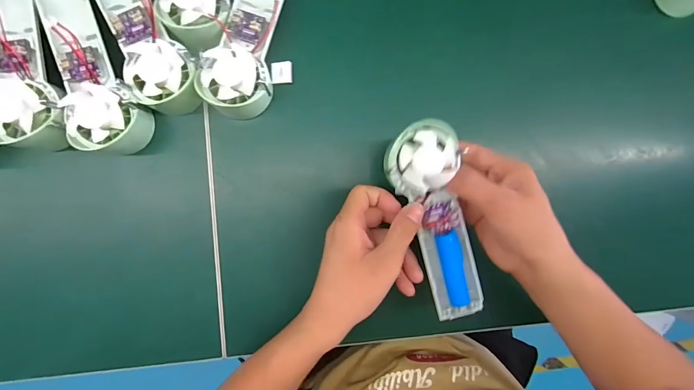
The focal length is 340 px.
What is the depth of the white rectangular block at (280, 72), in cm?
33.8
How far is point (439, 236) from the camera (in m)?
0.282
